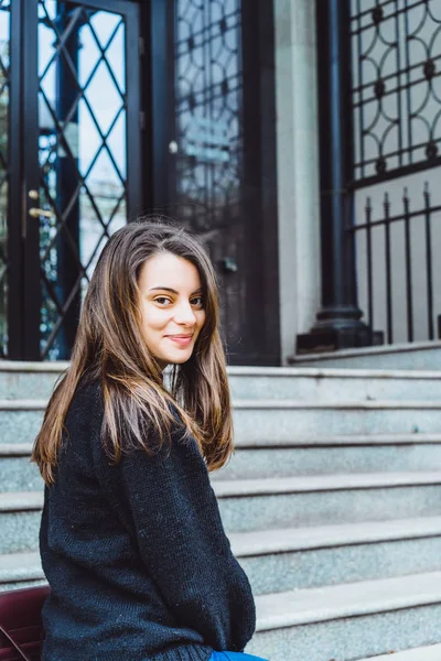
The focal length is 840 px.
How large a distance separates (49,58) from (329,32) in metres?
1.86

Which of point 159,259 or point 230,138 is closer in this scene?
point 159,259

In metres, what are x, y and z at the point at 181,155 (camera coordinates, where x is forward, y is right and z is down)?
(5.33, -0.25, -1.11)

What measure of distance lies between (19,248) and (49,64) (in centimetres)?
110

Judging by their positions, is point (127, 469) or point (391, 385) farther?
point (391, 385)

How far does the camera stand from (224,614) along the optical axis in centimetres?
119

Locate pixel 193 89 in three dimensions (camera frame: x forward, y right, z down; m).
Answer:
(5.53, -0.18, -1.58)

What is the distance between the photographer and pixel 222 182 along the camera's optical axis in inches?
215

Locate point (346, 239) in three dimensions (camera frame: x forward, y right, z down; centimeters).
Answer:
(543, 81, -59)

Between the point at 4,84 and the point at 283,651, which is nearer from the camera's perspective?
the point at 283,651

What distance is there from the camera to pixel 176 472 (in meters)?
1.15

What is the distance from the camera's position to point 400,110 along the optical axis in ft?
18.1

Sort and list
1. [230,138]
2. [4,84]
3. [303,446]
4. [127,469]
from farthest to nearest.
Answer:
[230,138] > [4,84] > [303,446] > [127,469]

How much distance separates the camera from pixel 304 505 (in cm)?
274

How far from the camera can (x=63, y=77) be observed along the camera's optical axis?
4.89 meters

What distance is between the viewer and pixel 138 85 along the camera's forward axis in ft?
16.6

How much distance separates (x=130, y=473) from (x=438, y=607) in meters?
1.62

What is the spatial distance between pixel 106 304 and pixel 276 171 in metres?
4.46

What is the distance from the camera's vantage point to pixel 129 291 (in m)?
1.26

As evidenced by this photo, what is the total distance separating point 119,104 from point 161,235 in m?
3.93

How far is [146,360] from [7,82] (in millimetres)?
3812

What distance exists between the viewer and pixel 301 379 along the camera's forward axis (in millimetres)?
3504

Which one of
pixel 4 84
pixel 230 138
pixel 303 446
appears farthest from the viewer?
pixel 230 138
